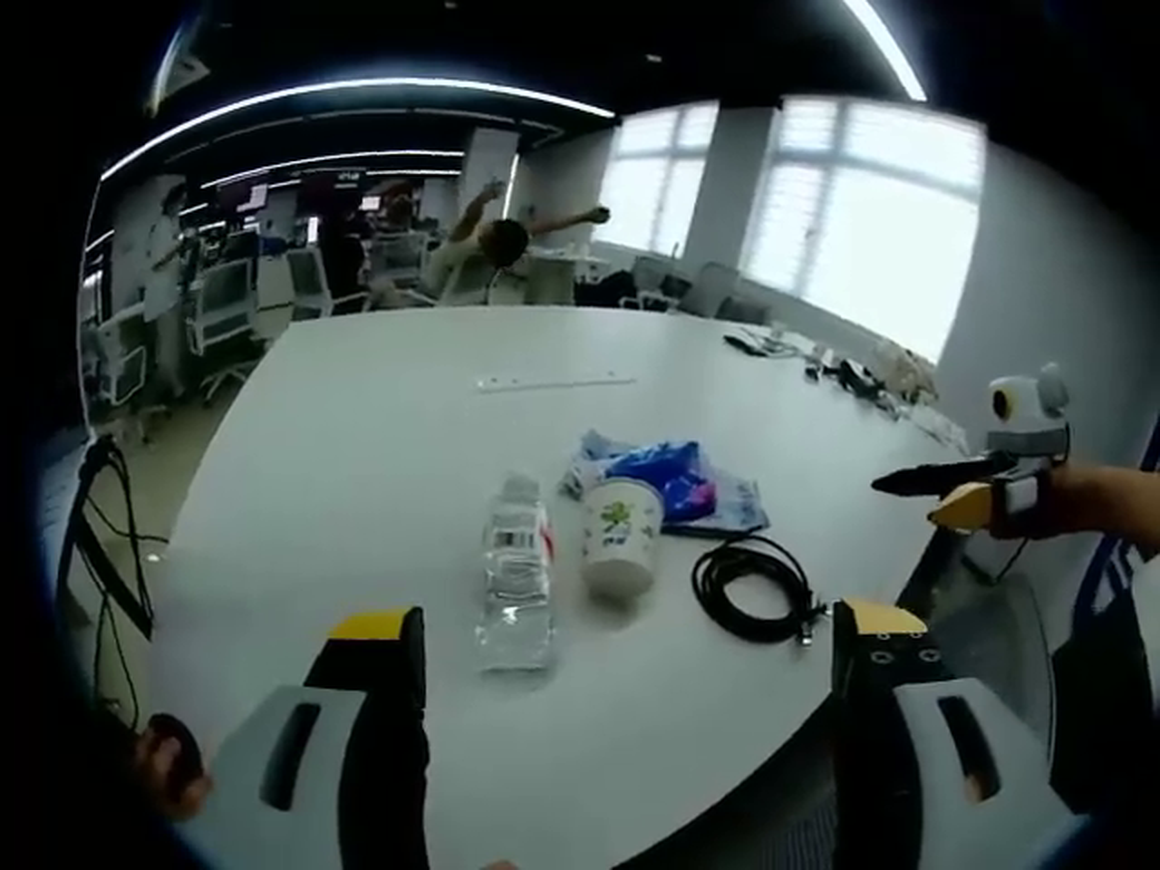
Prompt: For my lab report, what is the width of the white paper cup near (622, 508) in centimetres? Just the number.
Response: 5.6

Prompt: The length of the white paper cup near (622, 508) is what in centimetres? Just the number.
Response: 10.1

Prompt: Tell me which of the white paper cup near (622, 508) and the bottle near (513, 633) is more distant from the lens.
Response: white paper cup

